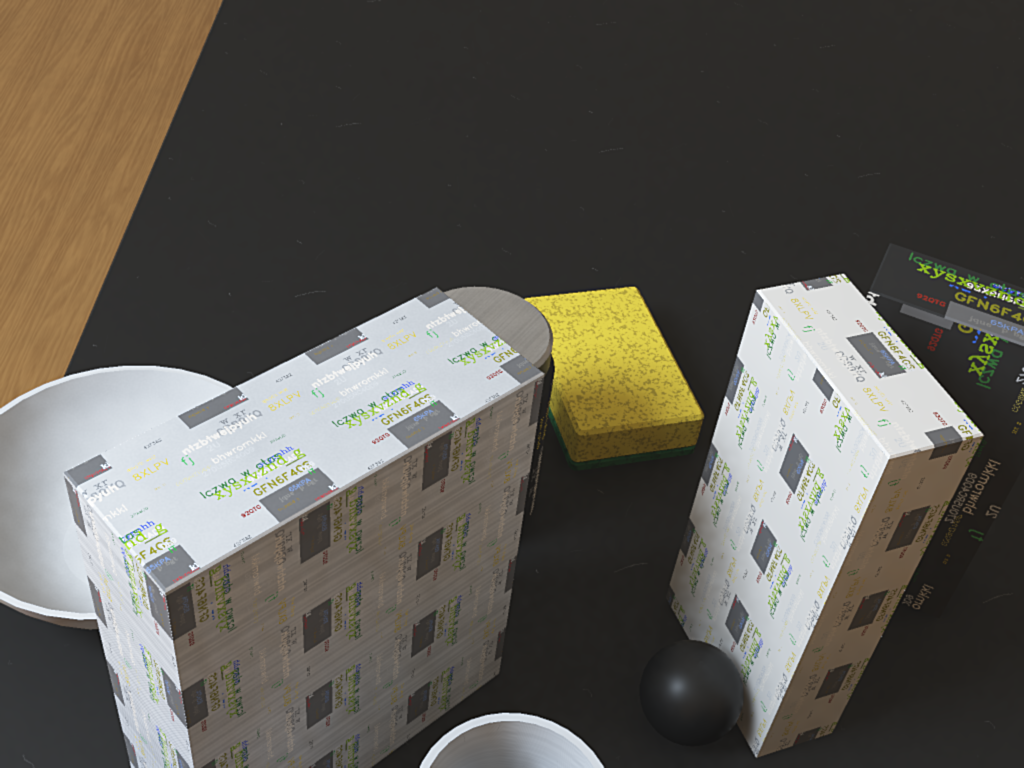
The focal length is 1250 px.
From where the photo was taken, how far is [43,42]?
88.13 inches

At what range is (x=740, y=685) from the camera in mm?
540

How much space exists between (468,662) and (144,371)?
22.6 centimetres

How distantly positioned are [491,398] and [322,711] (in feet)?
0.464

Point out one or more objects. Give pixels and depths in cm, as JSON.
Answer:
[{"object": "box", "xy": [315, 547], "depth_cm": 40.4}]

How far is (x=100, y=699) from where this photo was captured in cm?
54.6

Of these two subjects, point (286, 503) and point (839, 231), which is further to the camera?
point (839, 231)

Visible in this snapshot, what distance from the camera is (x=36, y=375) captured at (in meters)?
1.645

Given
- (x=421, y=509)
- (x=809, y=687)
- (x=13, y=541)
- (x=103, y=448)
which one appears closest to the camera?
(x=421, y=509)

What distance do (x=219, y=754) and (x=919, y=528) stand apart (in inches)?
10.42

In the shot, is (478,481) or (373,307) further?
(373,307)

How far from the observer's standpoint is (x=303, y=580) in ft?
1.345

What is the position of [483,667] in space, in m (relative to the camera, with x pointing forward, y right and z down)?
(0.557, -0.013, 0.126)

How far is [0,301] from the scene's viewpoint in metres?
1.741

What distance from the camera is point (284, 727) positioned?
1.506 feet

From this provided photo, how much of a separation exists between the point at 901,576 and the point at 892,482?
0.227ft

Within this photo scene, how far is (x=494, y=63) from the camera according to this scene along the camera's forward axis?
0.969m

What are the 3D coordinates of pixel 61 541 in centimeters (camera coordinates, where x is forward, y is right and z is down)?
(60.0, -21.6, 7.5)
